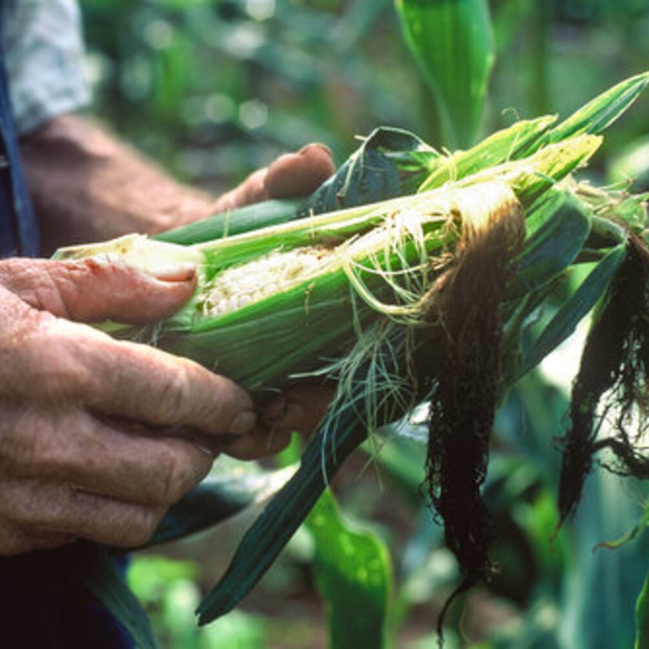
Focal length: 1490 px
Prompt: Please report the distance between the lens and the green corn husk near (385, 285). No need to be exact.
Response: 55 centimeters.

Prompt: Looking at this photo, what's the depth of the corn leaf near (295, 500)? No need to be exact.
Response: 56 centimeters.

